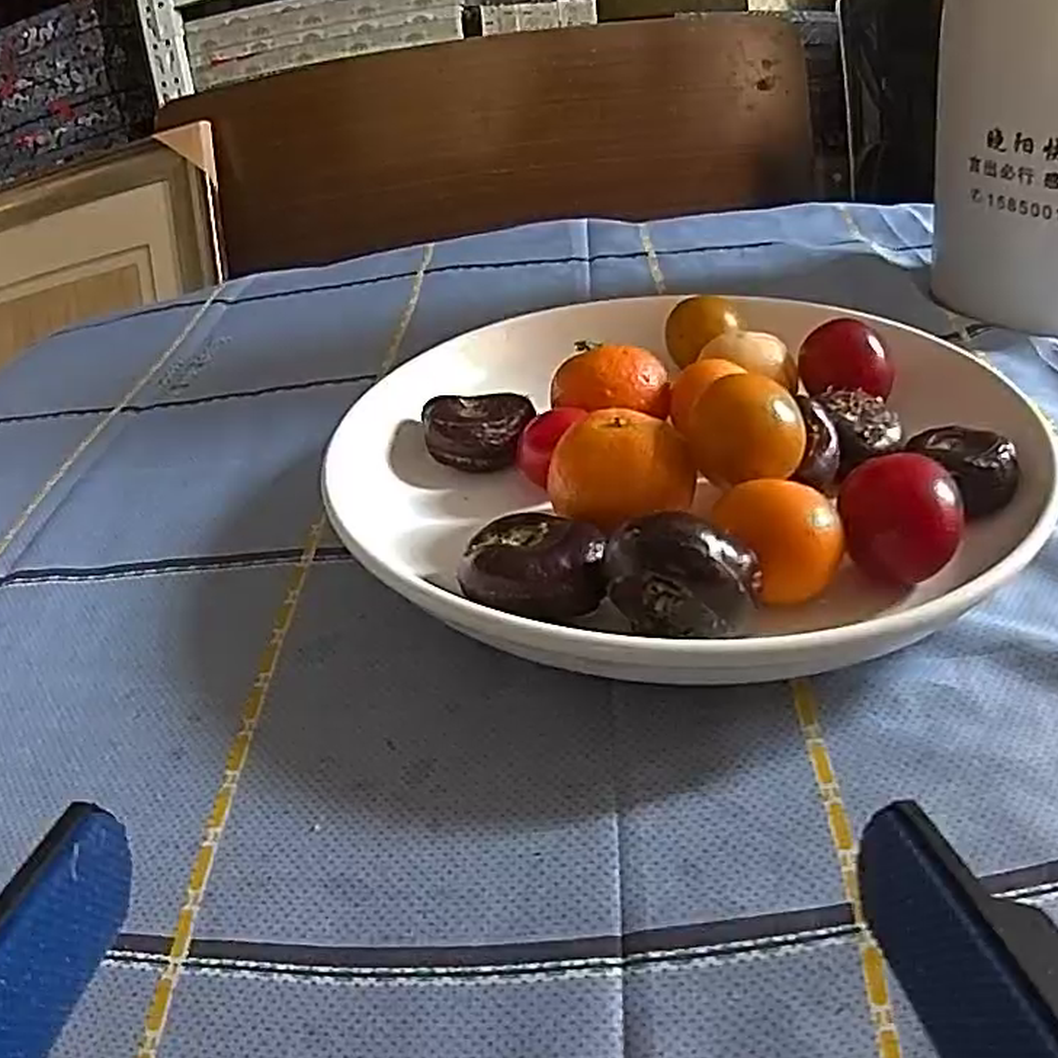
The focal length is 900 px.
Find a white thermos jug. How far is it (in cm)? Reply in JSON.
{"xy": [1050, 63], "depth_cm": 33.4}
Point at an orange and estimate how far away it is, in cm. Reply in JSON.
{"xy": [621, 464], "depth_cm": 26.2}
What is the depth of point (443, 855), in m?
0.206
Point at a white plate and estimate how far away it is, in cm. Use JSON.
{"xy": [403, 509], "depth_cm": 31.2}
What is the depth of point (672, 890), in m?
0.189
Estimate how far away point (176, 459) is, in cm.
40.4
